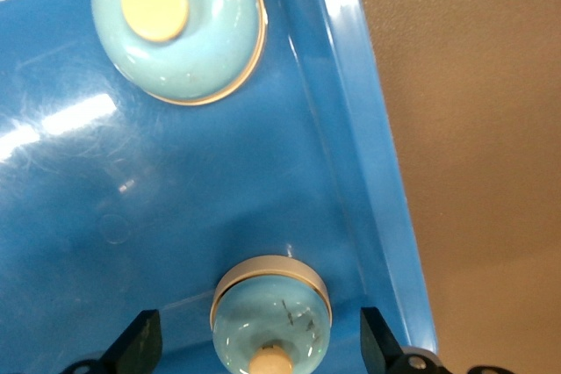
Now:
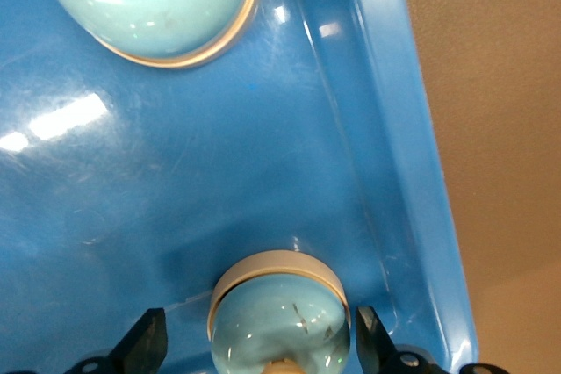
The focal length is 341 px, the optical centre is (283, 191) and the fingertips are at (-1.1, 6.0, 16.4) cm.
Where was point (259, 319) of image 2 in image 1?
[253, 313]
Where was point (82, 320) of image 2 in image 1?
[104, 309]
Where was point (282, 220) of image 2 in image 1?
[276, 229]
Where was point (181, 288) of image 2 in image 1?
[188, 285]
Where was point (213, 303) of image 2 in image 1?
[216, 298]
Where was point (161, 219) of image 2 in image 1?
[175, 225]
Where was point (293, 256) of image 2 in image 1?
[284, 261]
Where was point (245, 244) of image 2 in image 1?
[245, 249]
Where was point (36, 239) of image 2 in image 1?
[70, 237]
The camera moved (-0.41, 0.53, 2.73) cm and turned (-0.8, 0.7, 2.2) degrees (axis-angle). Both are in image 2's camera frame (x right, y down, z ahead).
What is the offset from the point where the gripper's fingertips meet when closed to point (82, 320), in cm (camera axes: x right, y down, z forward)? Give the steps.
Same point in image 1: (104, 309)
Lens distortion: small
Corrected for the turn = (104, 309) rotated by (0.8, -0.7, -2.2) degrees = (104, 311)
Disparity in x = 104 - 82 = 22 px
Pixels from centre = 104 - 283 = -179 px
Depth = (focal length × move right - pixels from centre × move ahead) / disparity = (341 × (-0.41) - (-179) × 2.73) / 22 = (-139.81 - (-488.67)) / 22 = 348.86 / 22 = 15.9 cm
Right of the camera ≈ -9.5 cm
Down from the camera ≈ 6.1 cm
From the fingertips = (right, down, depth) - fingertips = (-9.5, 6.1, 15.9) - (-1.1, 6.0, 16.4) = (-8.4, 0.1, -0.5) cm
Between the fingers? no
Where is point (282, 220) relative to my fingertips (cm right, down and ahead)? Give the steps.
Same point in image 1: (276, 229)
Lens distortion: small
Corrected for the turn = (276, 229) rotated by (0.8, -0.7, -2.2) degrees = (273, 225)
Disparity in x = 273 - 282 = -9 px, too small to triangulate
Depth by eye ≈ 14.6 cm
Right of the camera = (x - centre x) × depth / focal length = (282 - 283) × 14.6 / 341 = 0.0 cm
Down from the camera = (y - centre y) × depth / focal length = (220 - 191) × 14.6 / 341 = 1.2 cm
From the fingertips = (right, down, depth) - fingertips = (0.0, 1.2, 14.6) - (-1.1, 6.0, 16.4) = (1.1, -4.8, -1.8) cm
Between the fingers? no
